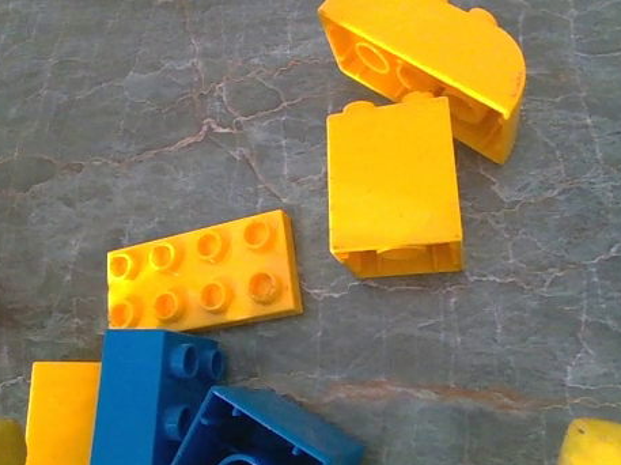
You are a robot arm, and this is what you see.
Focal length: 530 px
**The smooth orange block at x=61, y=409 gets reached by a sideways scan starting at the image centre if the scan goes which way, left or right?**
left

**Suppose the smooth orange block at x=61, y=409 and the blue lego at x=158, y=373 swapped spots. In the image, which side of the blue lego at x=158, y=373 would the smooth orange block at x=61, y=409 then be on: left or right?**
right

